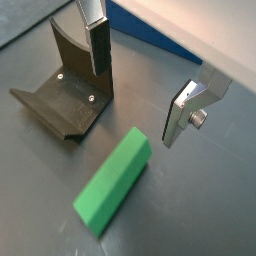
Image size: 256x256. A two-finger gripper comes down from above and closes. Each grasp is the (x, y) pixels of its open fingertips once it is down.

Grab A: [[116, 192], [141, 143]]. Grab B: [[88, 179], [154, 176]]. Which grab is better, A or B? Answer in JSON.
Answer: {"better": "B", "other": "finger_hits_object"}

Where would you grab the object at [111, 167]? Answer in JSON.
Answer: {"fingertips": [[101, 153], [143, 207]]}

